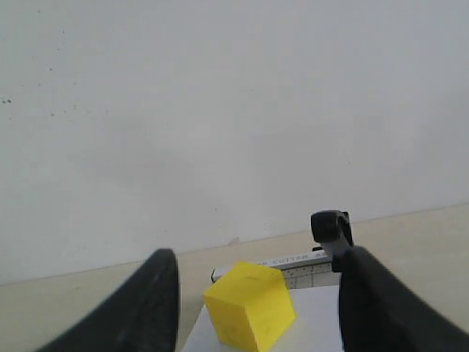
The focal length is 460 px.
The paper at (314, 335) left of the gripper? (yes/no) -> No.
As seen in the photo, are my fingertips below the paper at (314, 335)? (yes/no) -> No.
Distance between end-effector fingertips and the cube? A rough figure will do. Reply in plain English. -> It's 342 mm.
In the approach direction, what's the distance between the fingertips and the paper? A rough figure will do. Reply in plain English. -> 273 mm from the fingertips.
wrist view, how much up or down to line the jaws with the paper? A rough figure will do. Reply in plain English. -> Moving 260 mm down aligns it.
